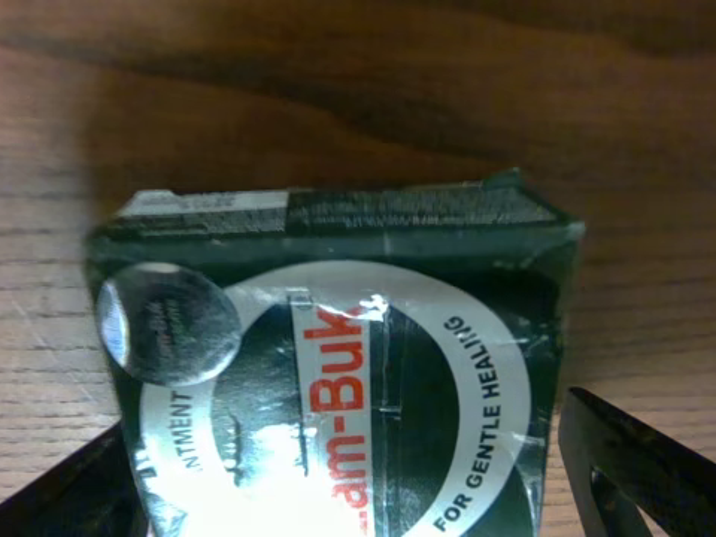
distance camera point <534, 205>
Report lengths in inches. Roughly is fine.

About 3 inches

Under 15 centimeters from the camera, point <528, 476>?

Yes

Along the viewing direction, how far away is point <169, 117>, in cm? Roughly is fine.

About 7 centimeters

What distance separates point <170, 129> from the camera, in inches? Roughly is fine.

About 3 inches

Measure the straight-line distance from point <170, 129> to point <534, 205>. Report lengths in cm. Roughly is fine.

About 6 centimeters

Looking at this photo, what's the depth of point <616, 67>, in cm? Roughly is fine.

About 8 centimeters

